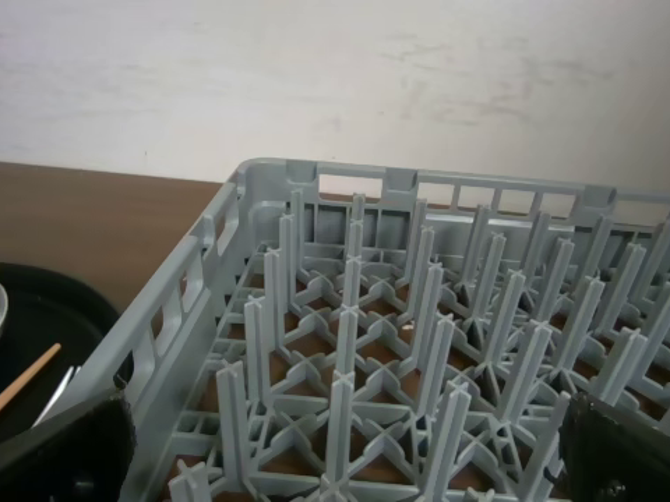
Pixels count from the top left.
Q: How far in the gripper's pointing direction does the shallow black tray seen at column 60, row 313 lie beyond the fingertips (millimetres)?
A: 239
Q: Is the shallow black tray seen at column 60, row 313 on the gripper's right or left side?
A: left
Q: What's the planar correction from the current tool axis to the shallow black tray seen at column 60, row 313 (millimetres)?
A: left: 235 and down: 129
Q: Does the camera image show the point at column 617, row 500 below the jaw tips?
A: yes
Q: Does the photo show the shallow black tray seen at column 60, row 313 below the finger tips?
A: no
